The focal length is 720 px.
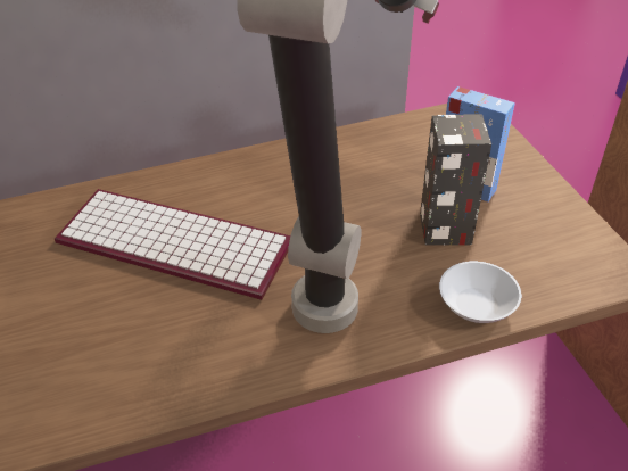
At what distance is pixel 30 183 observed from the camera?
1.617 meters

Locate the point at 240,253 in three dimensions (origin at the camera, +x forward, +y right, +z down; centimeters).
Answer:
(110.0, -11.2, 2.7)

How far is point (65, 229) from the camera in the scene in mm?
1143

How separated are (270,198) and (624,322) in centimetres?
101.8

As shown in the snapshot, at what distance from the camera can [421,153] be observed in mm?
1301

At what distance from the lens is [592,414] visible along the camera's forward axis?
1.889 m

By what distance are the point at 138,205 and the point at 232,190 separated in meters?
0.161

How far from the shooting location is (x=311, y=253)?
3.020 ft

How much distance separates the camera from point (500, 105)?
1.100 metres

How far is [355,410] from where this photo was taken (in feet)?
6.222

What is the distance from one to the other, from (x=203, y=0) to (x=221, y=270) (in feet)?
2.209

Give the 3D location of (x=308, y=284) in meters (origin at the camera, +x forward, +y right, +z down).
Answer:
(0.980, -0.007, 0.067)

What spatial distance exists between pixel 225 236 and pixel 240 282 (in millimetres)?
102

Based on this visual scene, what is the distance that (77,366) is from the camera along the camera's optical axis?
0.966 m

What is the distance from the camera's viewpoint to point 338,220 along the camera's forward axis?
2.866ft

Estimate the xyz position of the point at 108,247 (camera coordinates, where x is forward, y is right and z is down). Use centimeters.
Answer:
(111.1, -31.9, 1.9)

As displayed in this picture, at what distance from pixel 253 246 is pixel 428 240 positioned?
0.269 meters

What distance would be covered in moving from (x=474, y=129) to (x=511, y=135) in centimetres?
34.0
